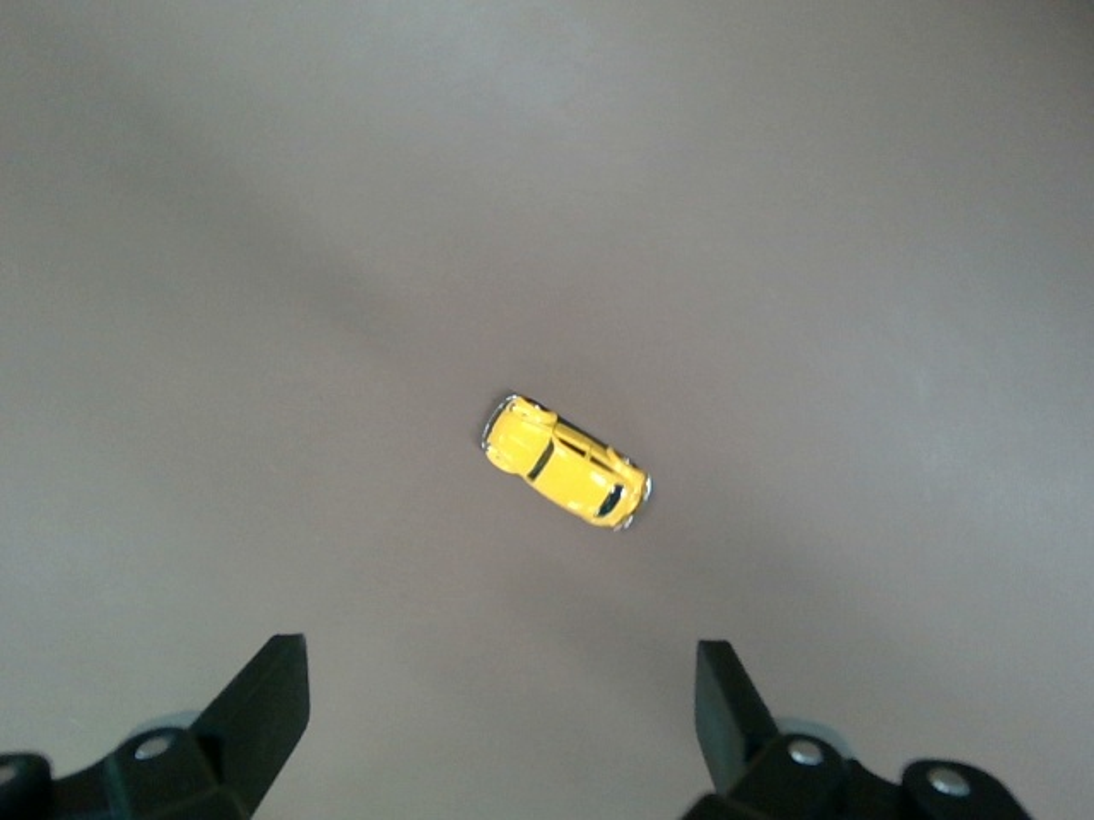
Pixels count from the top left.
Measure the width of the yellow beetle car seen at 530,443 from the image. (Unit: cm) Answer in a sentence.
The true width of the yellow beetle car seen at 530,443 is 4.6 centimetres.

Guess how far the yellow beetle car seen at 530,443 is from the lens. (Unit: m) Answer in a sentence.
The range from the camera to the yellow beetle car seen at 530,443 is 0.406 metres.

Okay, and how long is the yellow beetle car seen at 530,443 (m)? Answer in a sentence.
Measured along its longest side, the yellow beetle car seen at 530,443 is about 0.111 metres.

